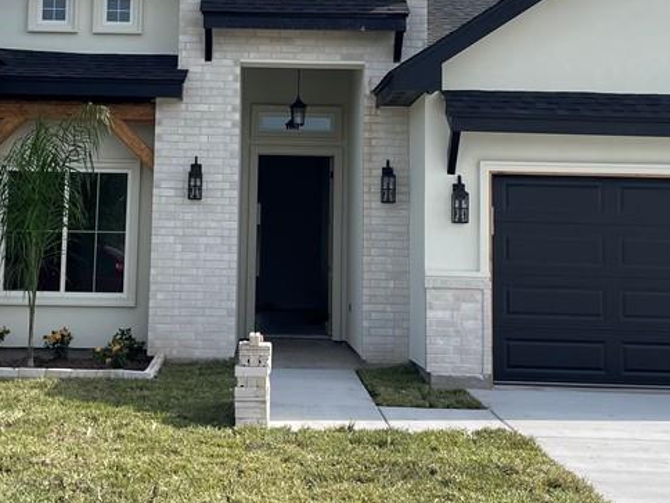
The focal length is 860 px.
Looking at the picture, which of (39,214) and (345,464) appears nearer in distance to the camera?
(345,464)

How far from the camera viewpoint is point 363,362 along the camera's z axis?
427 inches

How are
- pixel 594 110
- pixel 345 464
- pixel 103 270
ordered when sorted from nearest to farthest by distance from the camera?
pixel 345 464
pixel 594 110
pixel 103 270

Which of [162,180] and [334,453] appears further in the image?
[162,180]

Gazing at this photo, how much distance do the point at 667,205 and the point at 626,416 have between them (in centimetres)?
266

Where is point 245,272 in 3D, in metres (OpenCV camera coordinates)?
(-1.32, 0.29, 12.62)

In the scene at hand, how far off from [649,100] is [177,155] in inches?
216

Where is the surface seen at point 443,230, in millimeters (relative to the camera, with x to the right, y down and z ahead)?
(1160, -246, 9502)

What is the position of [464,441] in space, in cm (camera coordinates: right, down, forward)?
(96, 141, 685)

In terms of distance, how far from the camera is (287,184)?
45.8 ft

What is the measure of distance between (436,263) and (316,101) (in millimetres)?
4243

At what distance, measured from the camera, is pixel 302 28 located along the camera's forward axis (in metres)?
10.3

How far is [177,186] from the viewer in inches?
417

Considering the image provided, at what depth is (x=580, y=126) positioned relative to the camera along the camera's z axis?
9.22 m

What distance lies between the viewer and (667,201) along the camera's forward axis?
31.8 ft

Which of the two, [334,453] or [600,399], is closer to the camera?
[334,453]

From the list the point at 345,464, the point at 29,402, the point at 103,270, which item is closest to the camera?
the point at 345,464

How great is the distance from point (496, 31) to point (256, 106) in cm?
443

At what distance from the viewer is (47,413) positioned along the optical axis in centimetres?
722

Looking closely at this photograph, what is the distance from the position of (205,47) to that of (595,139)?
475 centimetres

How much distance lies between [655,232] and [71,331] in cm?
698

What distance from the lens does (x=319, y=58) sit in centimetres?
1062

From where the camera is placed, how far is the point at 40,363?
9952mm
